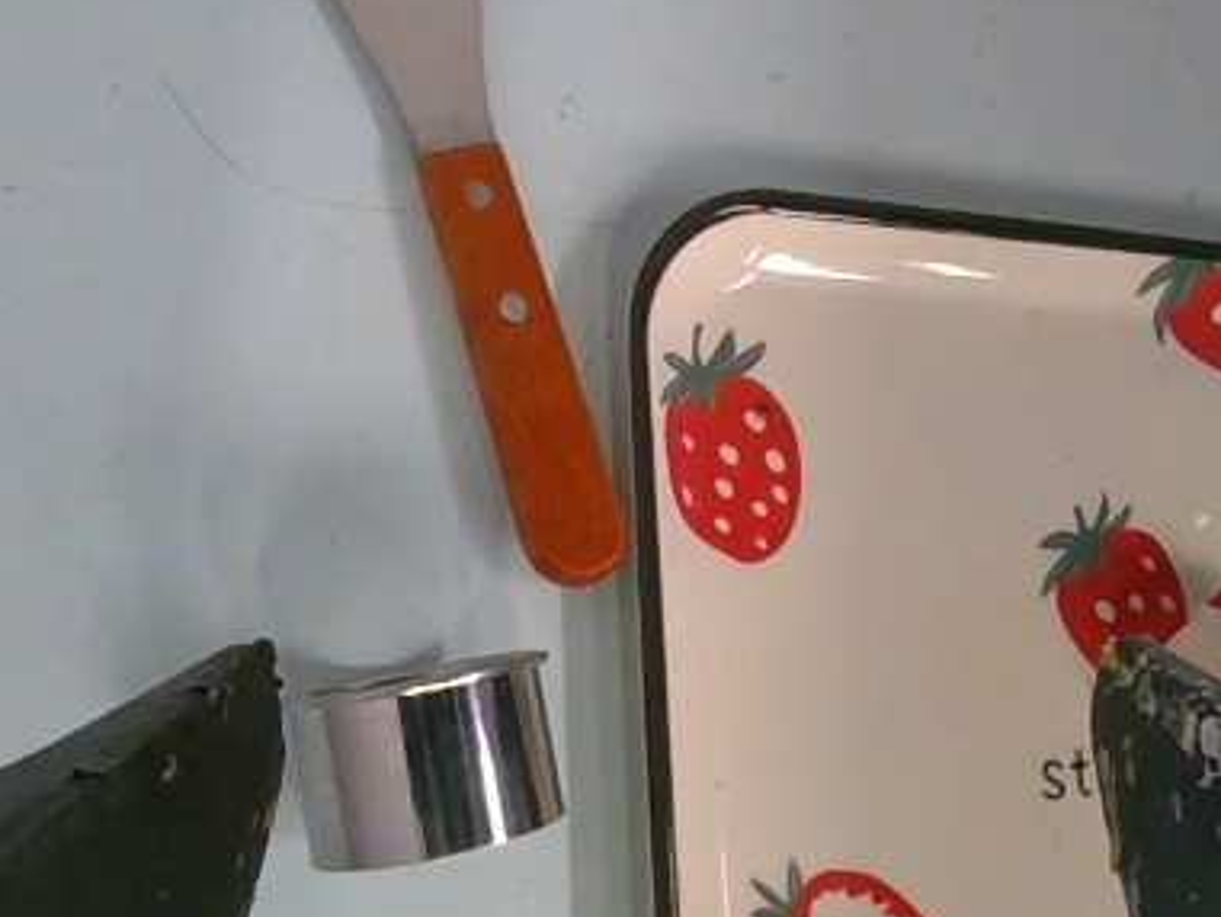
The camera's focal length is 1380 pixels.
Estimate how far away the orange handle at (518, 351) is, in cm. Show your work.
Actual size ≈ 11.6 cm
Edges: (458, 151), (588, 584)
Size in pixels = √((588 - 458)² + (584 - 151)²) = 452 px
Depth = focal length × actual size / size in pixels = 1380 × 11.6 / 452 = 35.4 cm
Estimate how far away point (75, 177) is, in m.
0.33
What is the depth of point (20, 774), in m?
0.10
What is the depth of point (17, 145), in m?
0.32
